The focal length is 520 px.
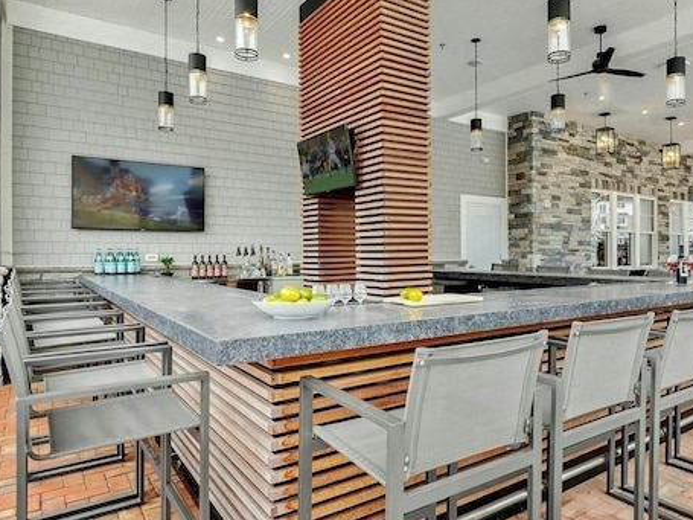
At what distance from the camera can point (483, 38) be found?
6432 mm

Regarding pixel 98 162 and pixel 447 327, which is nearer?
pixel 447 327

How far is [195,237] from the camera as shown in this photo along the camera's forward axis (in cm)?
692

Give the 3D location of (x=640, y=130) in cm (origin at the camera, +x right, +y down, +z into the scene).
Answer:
(635, -280, 1070)

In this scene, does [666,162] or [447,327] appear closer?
[447,327]

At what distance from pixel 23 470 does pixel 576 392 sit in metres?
1.79

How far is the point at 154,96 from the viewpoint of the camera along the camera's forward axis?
6.63 meters

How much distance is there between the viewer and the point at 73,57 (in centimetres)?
620

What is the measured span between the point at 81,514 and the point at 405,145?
131 inches

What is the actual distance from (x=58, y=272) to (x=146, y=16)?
3048 mm

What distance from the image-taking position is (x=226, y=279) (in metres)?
6.67

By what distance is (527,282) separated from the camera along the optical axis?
563 cm

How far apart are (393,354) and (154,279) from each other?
3.49 m

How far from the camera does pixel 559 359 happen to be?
2.64 metres

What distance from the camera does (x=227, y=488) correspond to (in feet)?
7.30

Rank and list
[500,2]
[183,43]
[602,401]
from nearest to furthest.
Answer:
[602,401] < [500,2] < [183,43]

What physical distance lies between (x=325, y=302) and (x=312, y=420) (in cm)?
42

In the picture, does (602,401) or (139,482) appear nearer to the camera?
(602,401)

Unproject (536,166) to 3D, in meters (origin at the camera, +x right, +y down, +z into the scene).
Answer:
(3.64, -1.77, 9.65)

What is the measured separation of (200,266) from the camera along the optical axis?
21.8 ft

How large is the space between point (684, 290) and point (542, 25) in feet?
14.0

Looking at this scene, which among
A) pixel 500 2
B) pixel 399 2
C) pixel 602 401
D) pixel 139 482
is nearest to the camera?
pixel 602 401

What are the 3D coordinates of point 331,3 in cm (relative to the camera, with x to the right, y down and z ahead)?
(-14, -248, 505)
